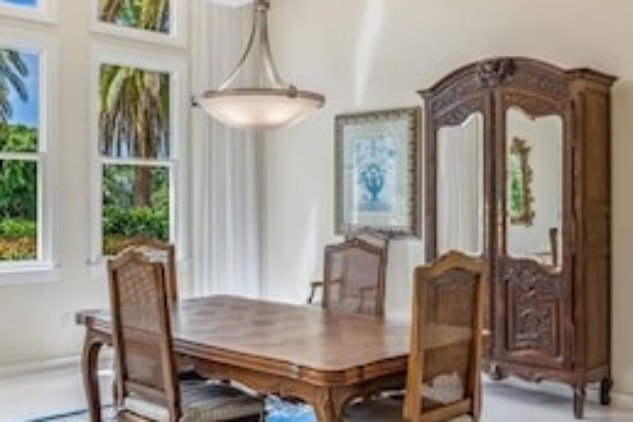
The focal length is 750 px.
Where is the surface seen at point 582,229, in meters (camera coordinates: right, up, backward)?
(1.55, -0.11, -4.49)

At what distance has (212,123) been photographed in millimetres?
6426

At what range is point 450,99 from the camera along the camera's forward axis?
200 inches

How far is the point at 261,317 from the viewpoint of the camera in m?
3.54

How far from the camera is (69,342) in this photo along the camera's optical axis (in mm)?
5676

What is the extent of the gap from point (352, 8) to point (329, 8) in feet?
0.84

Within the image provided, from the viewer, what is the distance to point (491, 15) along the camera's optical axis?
526 centimetres

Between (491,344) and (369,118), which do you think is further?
(369,118)

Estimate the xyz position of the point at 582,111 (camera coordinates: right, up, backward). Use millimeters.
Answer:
(1552, 586, -4477)

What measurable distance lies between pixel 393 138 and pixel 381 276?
2.06 metres

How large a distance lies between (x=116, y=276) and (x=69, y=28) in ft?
10.7

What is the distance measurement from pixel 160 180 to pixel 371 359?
403 cm

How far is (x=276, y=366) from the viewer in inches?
103

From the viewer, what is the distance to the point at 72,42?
5577mm

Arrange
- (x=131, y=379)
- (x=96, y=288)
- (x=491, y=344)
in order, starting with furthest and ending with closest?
(x=96, y=288) → (x=491, y=344) → (x=131, y=379)

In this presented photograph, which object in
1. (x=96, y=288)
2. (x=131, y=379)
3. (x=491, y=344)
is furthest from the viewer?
(x=96, y=288)

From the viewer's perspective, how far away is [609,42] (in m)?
4.72

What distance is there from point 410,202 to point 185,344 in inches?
121

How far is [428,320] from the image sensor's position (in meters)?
2.55

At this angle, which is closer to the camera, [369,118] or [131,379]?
[131,379]

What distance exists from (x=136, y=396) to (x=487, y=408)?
2520 mm

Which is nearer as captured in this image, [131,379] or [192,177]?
[131,379]

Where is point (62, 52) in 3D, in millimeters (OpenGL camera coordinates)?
(-1914, 1189, -5517)
